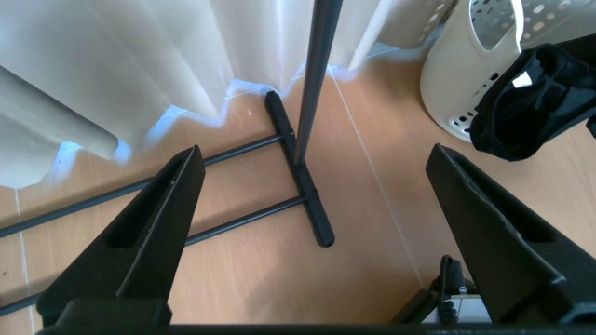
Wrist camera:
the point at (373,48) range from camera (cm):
84.9
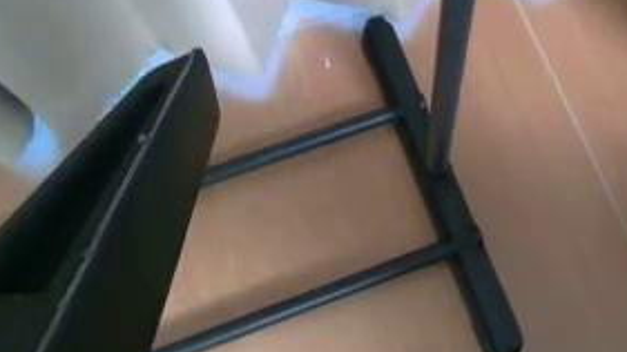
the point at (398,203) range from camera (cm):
80.9
